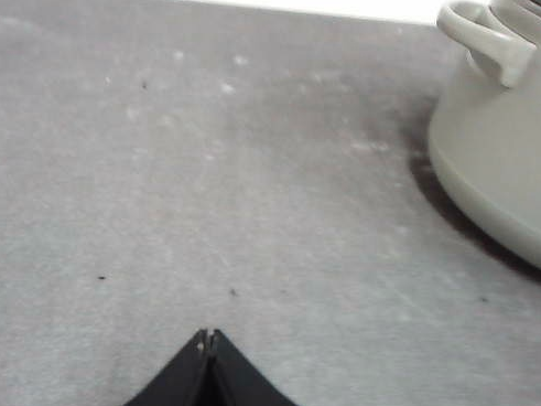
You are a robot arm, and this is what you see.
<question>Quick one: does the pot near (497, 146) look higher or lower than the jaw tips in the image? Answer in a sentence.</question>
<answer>In the image, the pot near (497, 146) appears higher than the jaw tips.</answer>
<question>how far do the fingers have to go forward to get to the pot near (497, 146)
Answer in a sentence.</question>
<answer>In the pointing direction, the distance still to close between the jaws and the pot near (497, 146) is 18.2 cm.</answer>
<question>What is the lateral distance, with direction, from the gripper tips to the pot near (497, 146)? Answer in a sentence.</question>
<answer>The lateral offset of the pot near (497, 146) from the gripper fingertips is 16.9 cm to the right.</answer>
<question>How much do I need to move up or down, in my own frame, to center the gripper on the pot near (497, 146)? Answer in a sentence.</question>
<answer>In the wrist view, the vertical jog that puts the tool tip in line with the pot near (497, 146) is 2.3 cm up.</answer>
